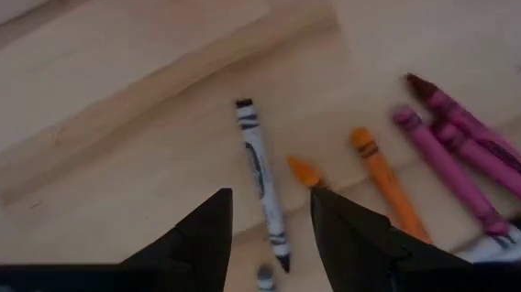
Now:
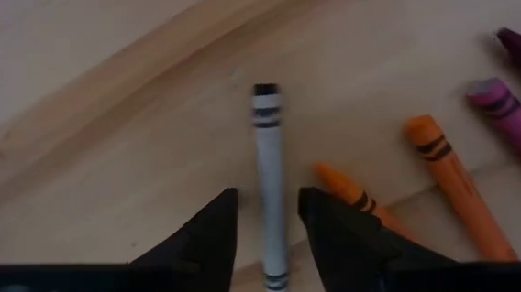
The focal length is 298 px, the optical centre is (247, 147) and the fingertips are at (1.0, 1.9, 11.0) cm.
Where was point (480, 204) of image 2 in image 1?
[398, 189]
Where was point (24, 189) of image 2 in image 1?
[71, 170]
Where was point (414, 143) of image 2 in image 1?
[355, 145]
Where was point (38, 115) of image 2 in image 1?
[88, 118]
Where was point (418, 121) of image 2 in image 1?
[357, 131]
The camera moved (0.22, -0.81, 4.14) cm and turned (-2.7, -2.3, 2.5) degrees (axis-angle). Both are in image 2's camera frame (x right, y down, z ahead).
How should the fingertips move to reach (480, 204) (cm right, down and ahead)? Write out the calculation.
Same point in image 1: (398, 189)
Lens distortion: small
Without the rotation = (398, 189) rotated by (2.7, 2.3, -2.5) degrees = (414, 169)
Parallax in x = 414 − 480 = -66 px
Pixels from centre = 414 − 247 = 167 px
Depth = (focal length × move right − pixels from centre × move ahead) / parallax = (298 × 0.22 − 167 × 4.14) / (-66) = (65.56 − 691.38) / (-66) = -625.82 / (-66) = 9.5 cm
Right of the camera = (x − centre x) × depth / focal length = (480 − 247) × 9.5 / 298 = 7.4 cm
Down from the camera = (y − centre y) × depth / focal length = (204 − 147) × 9.5 / 298 = 1.8 cm
From the fingertips = (right, down, depth) − fingertips = (7.4, 1.8, 9.5) − (1.0, 1.9, 11.0) = (6.4, -0.1, -1.5) cm
Between the fingers? no
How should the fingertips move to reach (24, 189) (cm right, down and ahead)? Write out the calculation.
Same point in image 1: (71, 170)
Lens distortion: small
Without the rotation = (71, 170) rotated by (2.7, 2.3, -2.5) degrees = (88, 163)
Parallax in x = 88 − 24 = 64 px
Pixels from centre = 88 − 247 = -159 px
Depth = (focal length × move right − pixels from centre × move ahead) / parallax = (298 × 0.22 − (-159) × 4.14) / 64 = (65.56 − (-658.26)) / 64 = 723.82 / 64 = 11.3 cm
Right of the camera = (x − centre x) × depth / focal length = (24 − 247) × 11.3 / 298 = -8.5 cm
Down from the camera = (y − centre y) × depth / focal length = (189 − 147) × 11.3 / 298 = 1.6 cm
From the fingertips = (right, down, depth) − fingertips = (-8.5, 1.6, 11.3) − (1.0, 1.9, 11.0) = (-9.5, -0.3, 0.3) cm
Between the fingers? no
